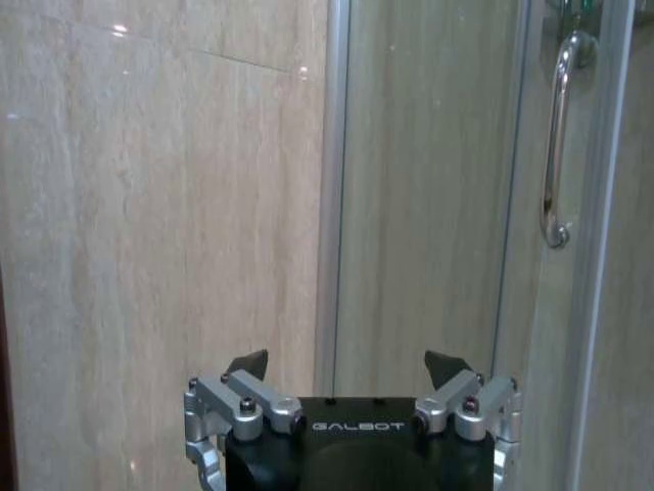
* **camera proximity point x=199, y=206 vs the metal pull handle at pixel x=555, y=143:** The metal pull handle at pixel x=555, y=143
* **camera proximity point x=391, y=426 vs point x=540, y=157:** Point x=391, y=426
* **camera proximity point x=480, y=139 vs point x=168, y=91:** Point x=480, y=139
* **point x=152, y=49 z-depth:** 52.1 cm
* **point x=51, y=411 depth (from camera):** 51.9 cm
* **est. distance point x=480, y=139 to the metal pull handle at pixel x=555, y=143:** 10.1 cm
